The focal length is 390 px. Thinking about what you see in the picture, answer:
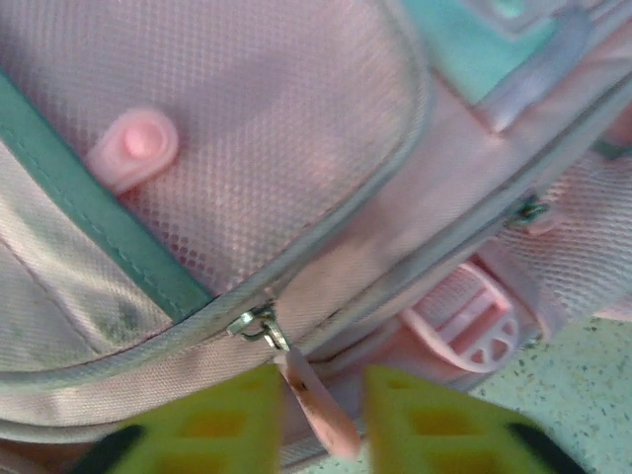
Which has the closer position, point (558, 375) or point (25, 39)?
point (25, 39)

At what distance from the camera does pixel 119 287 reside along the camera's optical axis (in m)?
0.08

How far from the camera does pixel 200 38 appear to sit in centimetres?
9.3

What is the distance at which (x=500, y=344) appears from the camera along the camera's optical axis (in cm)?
11.8

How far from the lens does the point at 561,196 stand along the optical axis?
13.0 centimetres

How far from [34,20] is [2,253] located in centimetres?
5.3

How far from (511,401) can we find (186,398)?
169 mm

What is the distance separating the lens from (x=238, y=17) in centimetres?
9.5

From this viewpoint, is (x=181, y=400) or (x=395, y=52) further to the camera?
(x=395, y=52)

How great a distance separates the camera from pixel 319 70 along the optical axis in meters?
0.10

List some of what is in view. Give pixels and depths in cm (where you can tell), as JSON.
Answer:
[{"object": "speckled table", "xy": [583, 395], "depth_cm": 18.8}, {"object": "metal slider", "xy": [253, 324]}, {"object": "pink buckle", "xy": [464, 332]}]

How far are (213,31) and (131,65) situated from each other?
2.1 centimetres

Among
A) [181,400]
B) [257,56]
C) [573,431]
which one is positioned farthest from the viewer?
[573,431]

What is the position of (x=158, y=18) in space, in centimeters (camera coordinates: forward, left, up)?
(9.2, 3.8, 5.4)

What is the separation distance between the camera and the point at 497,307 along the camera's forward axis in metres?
0.12

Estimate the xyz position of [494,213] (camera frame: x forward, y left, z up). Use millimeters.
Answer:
(109, -50, 8)

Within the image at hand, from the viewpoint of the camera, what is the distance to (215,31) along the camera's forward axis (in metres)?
0.09
